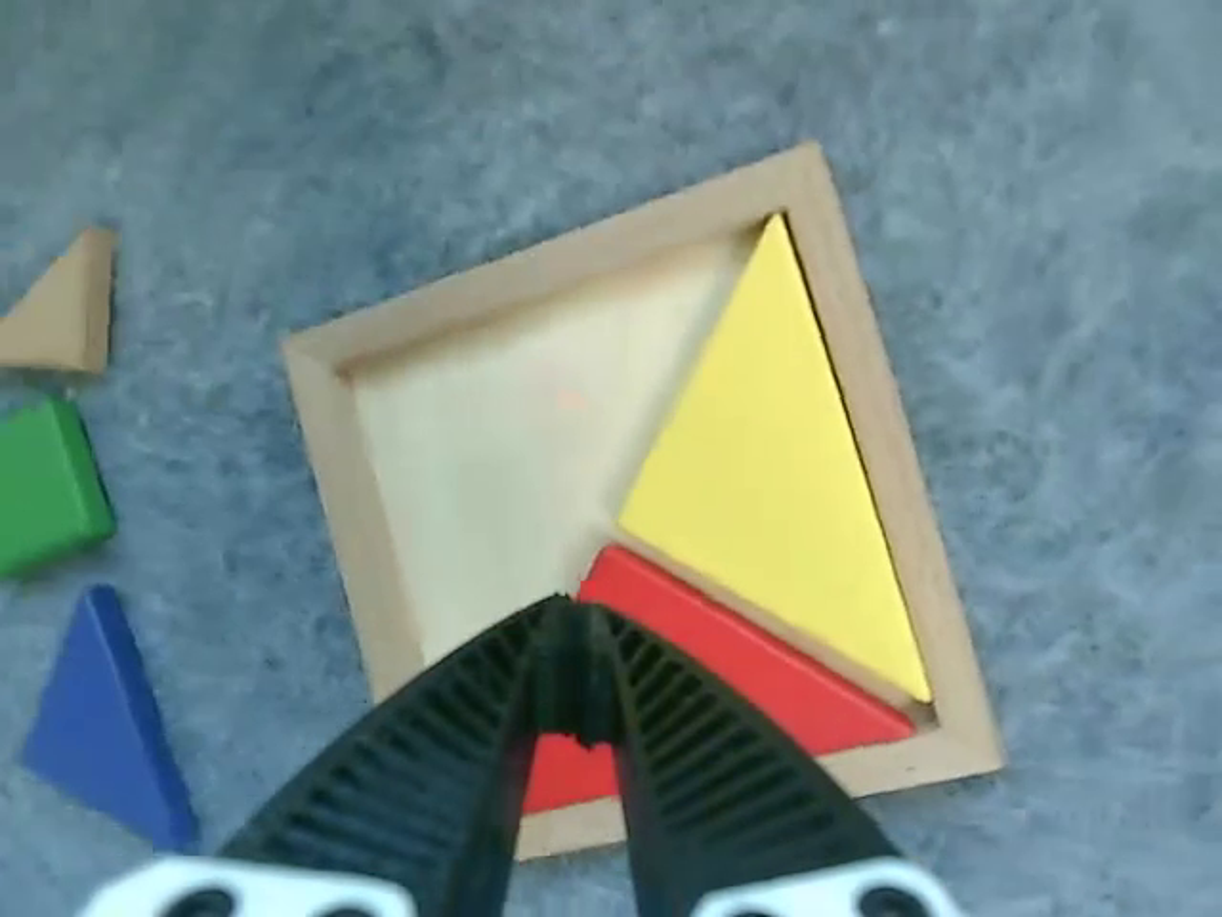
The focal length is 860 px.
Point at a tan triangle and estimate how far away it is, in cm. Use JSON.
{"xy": [62, 310], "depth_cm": 20.1}
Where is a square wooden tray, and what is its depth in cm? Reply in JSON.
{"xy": [323, 358], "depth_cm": 18.9}
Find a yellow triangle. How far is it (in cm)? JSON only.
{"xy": [772, 476], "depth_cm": 16.6}
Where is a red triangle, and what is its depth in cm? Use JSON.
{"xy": [764, 661], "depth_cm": 16.6}
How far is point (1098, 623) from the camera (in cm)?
16.2
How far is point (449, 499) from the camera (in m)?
0.188
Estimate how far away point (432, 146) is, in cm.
19.1
